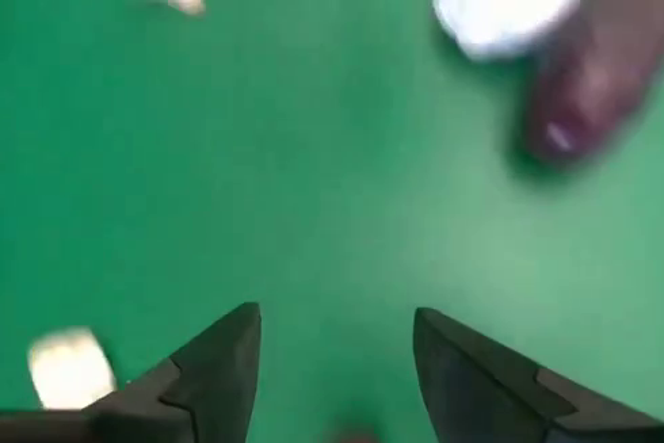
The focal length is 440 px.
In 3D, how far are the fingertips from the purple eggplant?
About 0.123 m.
